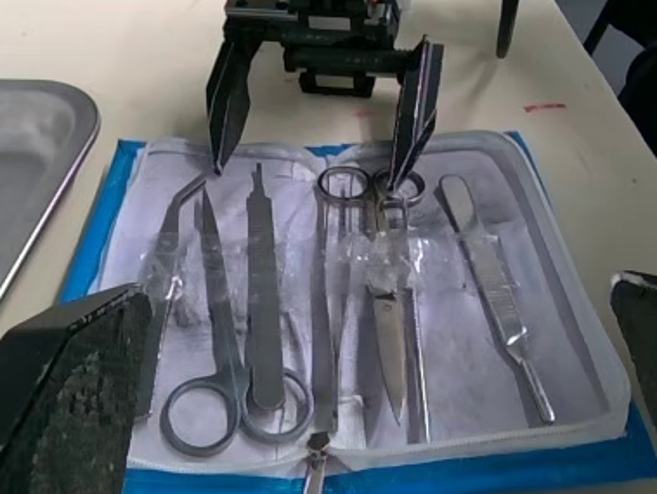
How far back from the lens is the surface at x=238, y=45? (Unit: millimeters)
308 millimeters

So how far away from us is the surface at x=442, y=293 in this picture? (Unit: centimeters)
24.7 centimeters

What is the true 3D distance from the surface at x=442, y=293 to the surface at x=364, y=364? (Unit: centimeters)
4.2 centimeters

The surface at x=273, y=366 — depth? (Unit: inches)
9.0 inches

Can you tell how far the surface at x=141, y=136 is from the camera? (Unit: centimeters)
33.0 centimeters

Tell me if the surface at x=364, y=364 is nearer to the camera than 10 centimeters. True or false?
false

